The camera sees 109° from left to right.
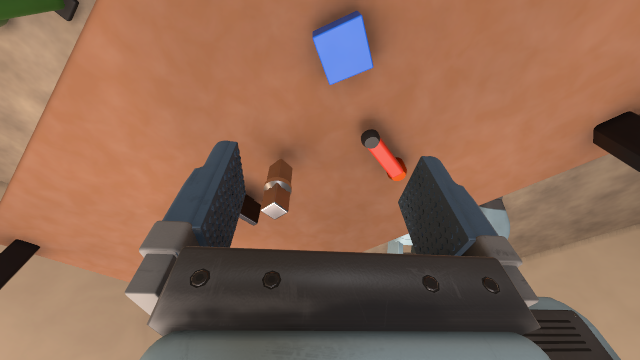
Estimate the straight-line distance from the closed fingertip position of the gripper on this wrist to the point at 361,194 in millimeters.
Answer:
378

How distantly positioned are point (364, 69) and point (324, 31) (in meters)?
0.07

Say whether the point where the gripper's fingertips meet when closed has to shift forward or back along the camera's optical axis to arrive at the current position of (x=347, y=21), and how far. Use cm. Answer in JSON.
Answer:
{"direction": "forward", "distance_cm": 12.6}

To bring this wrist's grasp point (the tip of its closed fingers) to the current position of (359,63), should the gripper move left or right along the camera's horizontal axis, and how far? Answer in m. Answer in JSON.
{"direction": "right", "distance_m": 0.045}

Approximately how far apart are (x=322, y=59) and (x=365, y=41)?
0.177ft

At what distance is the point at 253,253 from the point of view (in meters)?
0.06

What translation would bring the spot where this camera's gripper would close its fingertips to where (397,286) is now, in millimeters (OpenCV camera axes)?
(16, 31, -70)

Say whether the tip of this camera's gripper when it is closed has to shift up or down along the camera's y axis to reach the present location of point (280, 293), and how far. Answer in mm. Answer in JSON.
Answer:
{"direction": "down", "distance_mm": 31}

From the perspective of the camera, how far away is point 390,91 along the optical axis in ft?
1.13

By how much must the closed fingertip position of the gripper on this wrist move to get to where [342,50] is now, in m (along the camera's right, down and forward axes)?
(0.023, -0.153, 0.145)

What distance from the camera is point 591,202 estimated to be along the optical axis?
6.003 feet

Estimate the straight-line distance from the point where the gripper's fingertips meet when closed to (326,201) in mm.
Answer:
383

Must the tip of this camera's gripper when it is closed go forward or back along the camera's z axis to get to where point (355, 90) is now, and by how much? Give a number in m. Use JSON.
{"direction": "forward", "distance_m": 0.212}

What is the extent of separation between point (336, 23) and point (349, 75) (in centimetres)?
5.9

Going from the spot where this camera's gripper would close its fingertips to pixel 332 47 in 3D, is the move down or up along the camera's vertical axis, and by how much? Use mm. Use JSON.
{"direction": "up", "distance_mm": 155}

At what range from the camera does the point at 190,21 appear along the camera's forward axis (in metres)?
0.28

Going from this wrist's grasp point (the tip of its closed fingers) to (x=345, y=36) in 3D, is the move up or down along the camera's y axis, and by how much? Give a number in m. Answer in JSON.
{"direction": "up", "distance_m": 0.164}

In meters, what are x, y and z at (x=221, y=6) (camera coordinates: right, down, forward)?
(-0.116, -0.204, 0.271)

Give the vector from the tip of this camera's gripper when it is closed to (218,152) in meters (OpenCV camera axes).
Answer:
(-0.051, -0.010, -0.026)

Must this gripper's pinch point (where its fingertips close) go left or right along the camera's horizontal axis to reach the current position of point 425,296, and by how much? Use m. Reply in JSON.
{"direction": "right", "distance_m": 0.023}
